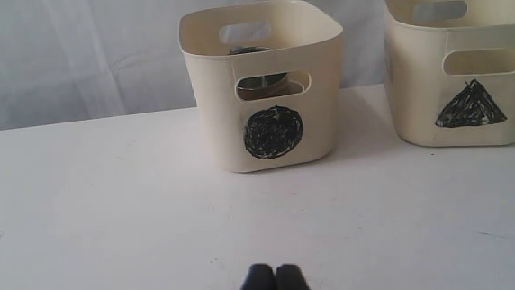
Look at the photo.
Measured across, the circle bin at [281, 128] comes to 159 millimetres.
